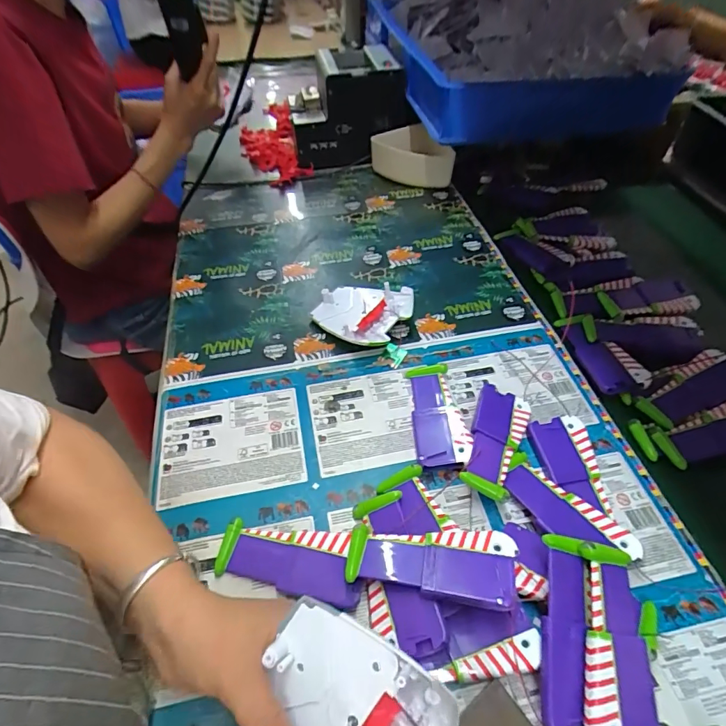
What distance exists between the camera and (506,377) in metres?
0.477

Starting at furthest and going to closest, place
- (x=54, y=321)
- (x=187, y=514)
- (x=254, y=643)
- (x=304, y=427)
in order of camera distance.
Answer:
(x=54, y=321)
(x=304, y=427)
(x=187, y=514)
(x=254, y=643)

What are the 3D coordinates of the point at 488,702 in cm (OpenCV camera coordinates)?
(8.2, 22.2, 28.9)

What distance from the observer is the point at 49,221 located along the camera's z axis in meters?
0.575

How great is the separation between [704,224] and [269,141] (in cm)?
74.4

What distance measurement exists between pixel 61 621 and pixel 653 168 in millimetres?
1031

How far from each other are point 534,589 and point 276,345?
344 millimetres

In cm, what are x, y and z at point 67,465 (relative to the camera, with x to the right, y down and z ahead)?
(-21.5, 7.4, 32.3)

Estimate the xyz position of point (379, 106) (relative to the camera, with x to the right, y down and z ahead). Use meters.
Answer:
(0.026, -0.404, 0.697)

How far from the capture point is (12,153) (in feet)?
1.699

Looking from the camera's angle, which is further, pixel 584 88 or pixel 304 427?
pixel 584 88

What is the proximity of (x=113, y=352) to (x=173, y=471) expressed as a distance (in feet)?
1.757

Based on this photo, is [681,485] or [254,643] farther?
[681,485]

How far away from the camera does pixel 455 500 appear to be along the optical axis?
15.38 inches

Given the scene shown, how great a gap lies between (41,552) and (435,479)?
0.291 m

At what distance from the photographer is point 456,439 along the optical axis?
16.11 inches

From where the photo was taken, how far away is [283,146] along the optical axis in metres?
0.772

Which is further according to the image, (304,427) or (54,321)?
(54,321)

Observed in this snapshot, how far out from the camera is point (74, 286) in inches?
28.99

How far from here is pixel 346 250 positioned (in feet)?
2.023

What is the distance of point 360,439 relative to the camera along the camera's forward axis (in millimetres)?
433

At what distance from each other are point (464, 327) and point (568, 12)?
506mm

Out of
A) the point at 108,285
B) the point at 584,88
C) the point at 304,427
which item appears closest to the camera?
the point at 304,427
